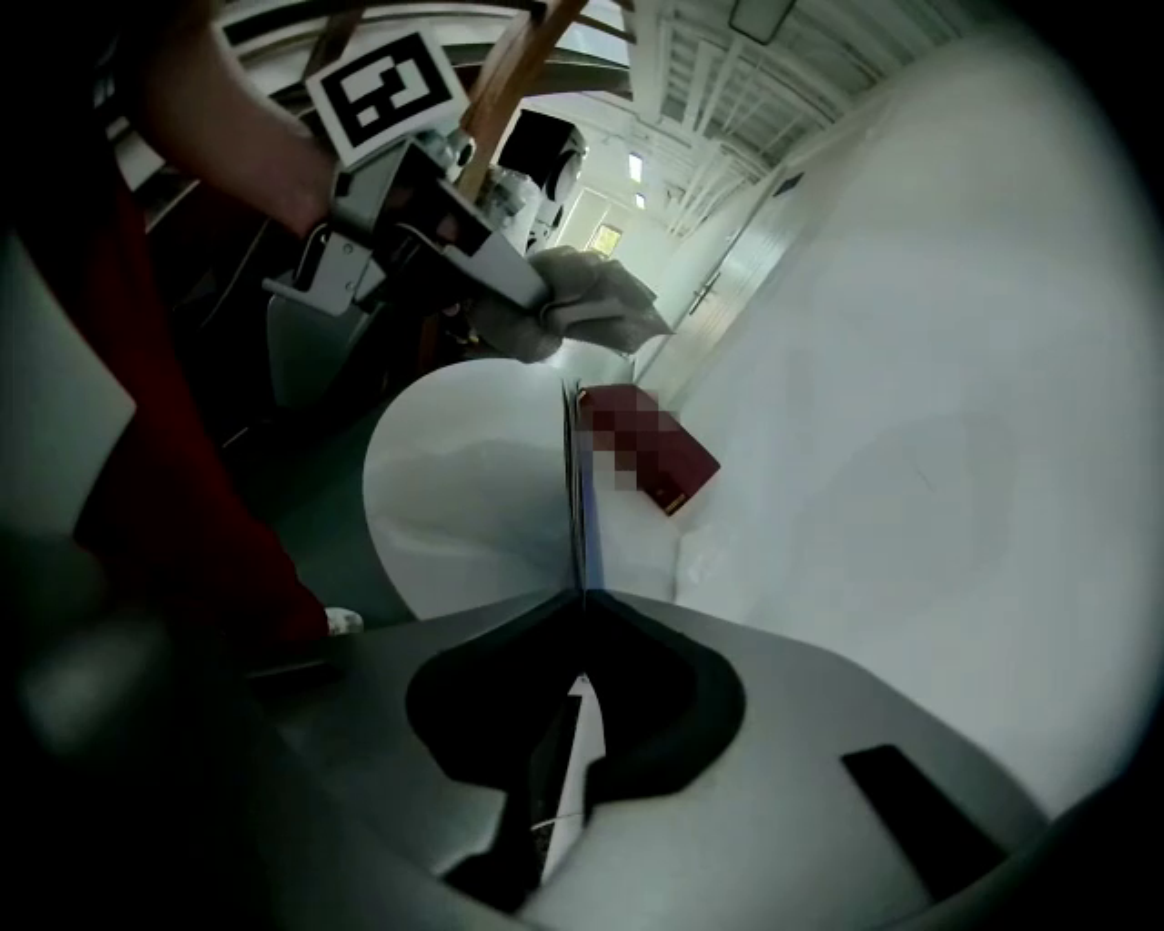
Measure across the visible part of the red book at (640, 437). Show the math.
Physical span: about 21.8 cm
Opposite edges: (585, 387), (696, 489)
Span in pixels = sqrt((696 - 585)^2 + (489 - 387)^2) = 151 px
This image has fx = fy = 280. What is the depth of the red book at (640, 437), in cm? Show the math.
Depth = focal length * physical span / span in pixels = 280 * 21.8 / 151 = 40.4 cm
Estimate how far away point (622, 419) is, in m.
0.398
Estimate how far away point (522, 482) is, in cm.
29.6
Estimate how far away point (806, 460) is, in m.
0.392
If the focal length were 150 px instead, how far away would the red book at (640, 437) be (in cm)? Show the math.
Depth = focal length * physical span / span in pixels = 150 * 21.8 / 151 = 21.7 cm
